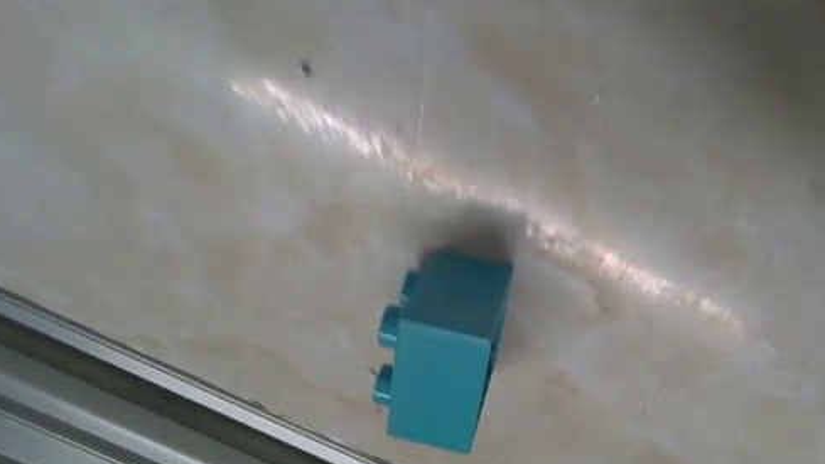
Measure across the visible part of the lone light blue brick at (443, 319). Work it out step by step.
Actual span ≈ 4.7 cm
Edges: (413, 443), (462, 243)
Span in the image = √((462 − 413)² + (443 − 243)²) = 206 px
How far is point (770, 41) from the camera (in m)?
0.124
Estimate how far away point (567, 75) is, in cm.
13.3
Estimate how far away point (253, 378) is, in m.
0.188
